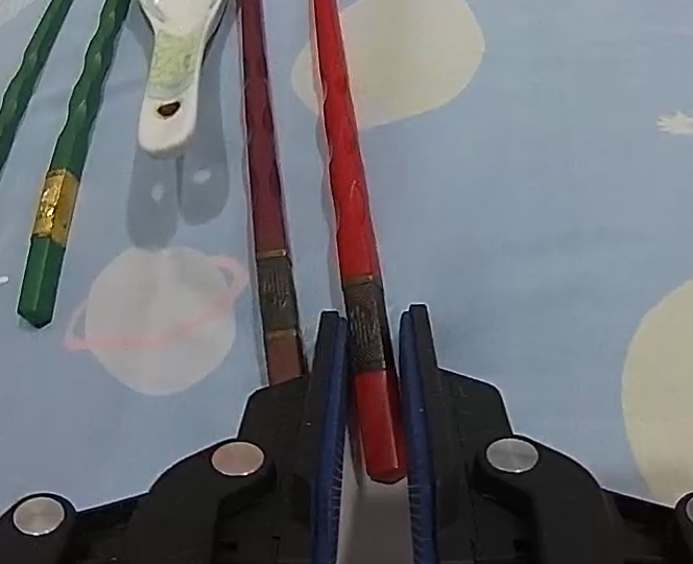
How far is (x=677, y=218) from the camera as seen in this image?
5.01 inches

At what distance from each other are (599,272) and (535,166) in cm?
2.9

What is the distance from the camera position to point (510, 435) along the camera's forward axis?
0.088 m

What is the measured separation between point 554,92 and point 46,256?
0.130 metres

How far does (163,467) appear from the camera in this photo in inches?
4.90

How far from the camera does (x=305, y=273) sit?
0.454ft

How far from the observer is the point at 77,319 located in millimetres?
141

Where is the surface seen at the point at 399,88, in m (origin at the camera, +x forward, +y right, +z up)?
(0.155, 0.013, 0.048)

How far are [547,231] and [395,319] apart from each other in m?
0.037

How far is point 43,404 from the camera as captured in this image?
133 millimetres

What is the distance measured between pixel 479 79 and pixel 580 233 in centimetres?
4.9

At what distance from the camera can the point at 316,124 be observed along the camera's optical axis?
155 mm

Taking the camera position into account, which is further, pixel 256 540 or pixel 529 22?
pixel 529 22

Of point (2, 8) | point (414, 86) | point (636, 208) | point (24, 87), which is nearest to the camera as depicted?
point (636, 208)

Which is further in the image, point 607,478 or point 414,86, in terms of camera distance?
point 414,86

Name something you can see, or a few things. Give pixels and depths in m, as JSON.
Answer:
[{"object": "bright red chopstick", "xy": [337, 100], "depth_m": 0.155}, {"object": "dark red chopstick", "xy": [259, 59], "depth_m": 0.168}]

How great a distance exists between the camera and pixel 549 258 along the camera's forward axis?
13.0 centimetres

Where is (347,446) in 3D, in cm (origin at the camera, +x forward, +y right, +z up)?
(12.0, 0.0, -3.1)
